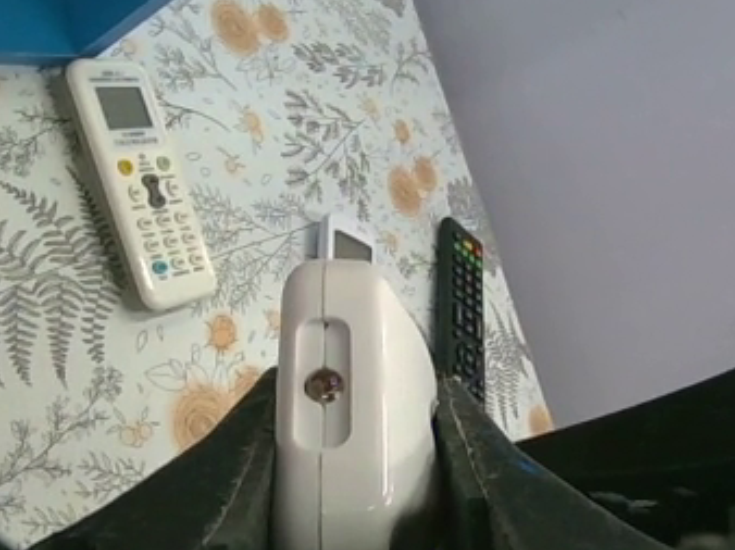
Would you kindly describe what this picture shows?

A white and black gripper is held over a patterned surface with two white handheld devices, a black remote control and part of a blue object.

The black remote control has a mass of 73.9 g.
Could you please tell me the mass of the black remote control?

The black remote control has a mass of 73.9 g.

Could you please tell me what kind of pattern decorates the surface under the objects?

Orange flowers and grey leaves

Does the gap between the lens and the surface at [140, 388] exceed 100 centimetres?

No

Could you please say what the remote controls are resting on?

They are resting on a white surface with a botanical print.

